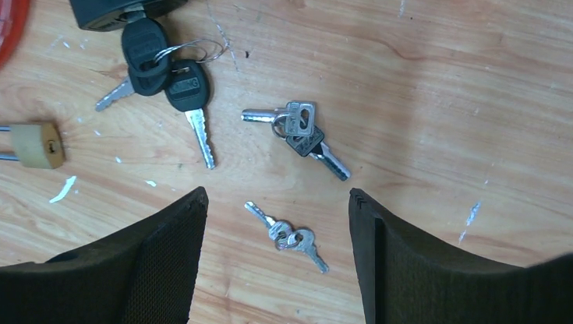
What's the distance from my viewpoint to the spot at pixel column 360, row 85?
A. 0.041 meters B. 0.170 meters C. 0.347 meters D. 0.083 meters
B
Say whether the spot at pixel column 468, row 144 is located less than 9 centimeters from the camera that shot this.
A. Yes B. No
B
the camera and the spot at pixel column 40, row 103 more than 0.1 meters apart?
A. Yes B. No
A
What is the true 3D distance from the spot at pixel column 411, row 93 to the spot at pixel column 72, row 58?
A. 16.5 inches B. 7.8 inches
B
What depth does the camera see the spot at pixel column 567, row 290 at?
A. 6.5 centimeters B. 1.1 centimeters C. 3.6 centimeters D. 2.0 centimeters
C
